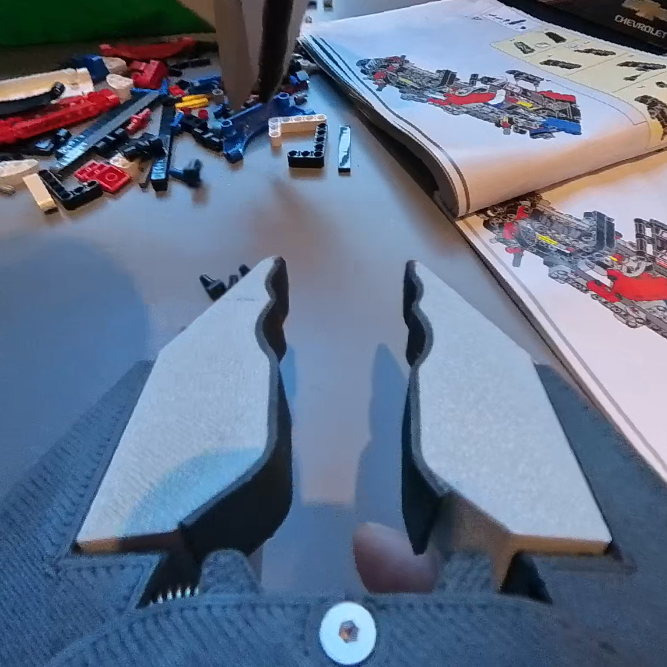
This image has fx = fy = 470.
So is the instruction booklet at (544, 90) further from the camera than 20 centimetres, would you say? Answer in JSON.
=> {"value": true}
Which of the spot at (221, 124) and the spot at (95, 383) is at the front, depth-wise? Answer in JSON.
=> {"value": "spot at (95, 383)"}
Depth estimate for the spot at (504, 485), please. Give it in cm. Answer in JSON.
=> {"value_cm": 7.1}
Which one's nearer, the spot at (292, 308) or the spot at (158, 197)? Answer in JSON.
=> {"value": "spot at (292, 308)"}
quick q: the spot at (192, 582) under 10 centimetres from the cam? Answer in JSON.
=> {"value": true}
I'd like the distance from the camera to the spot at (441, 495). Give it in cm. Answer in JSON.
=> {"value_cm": 6.9}
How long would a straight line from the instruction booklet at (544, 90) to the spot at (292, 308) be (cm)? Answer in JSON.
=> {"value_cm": 22.9}
